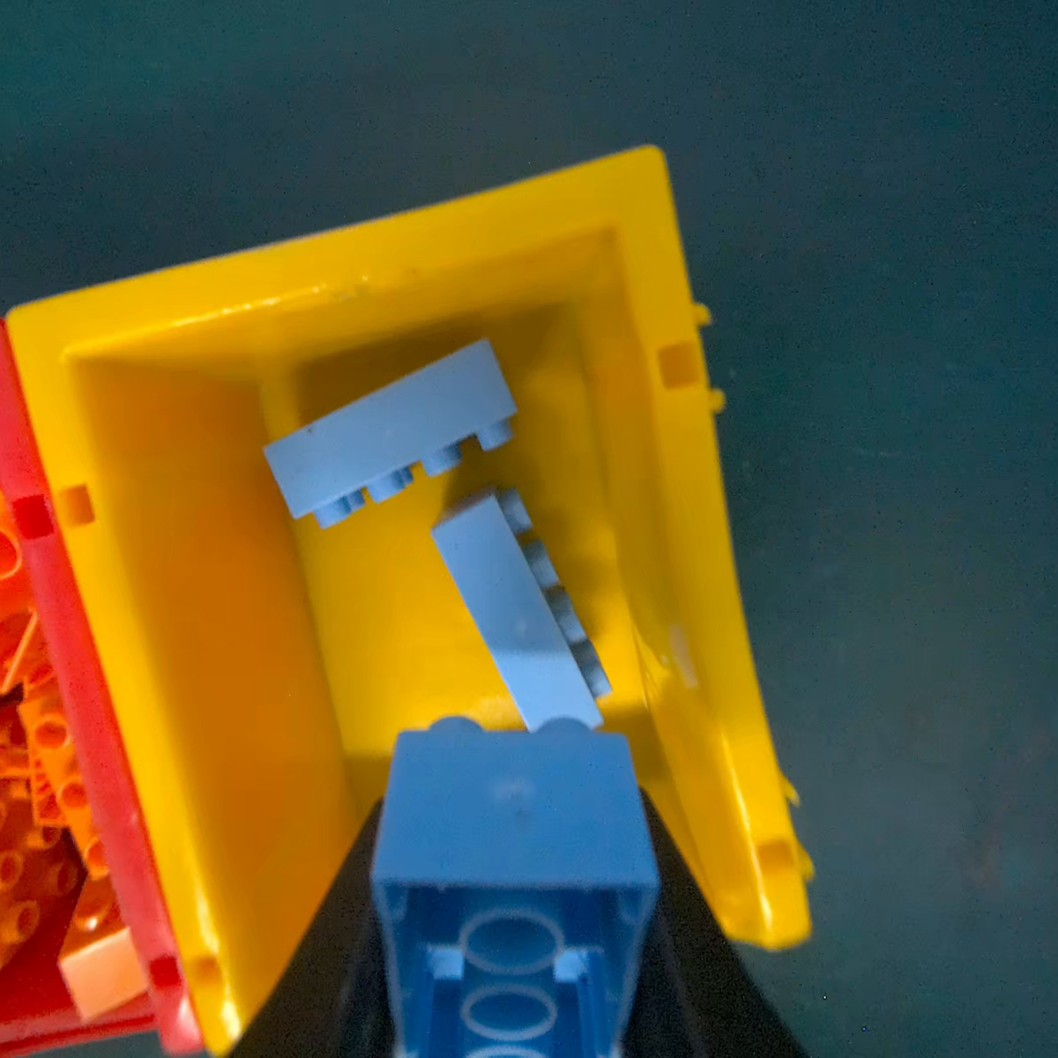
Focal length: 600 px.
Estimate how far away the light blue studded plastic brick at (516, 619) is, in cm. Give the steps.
Real size ≈ 2.4 cm
Edges: (482, 637), (567, 595)
Size in the image = √((567 - 482)² + (637 - 595)²) = 95 px
Distance from the camera = focal length × real size / size in the image = 600 × 2.4 / 95 = 15.2 cm
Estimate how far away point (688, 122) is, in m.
0.171
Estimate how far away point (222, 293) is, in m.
0.103
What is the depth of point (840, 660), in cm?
18.7
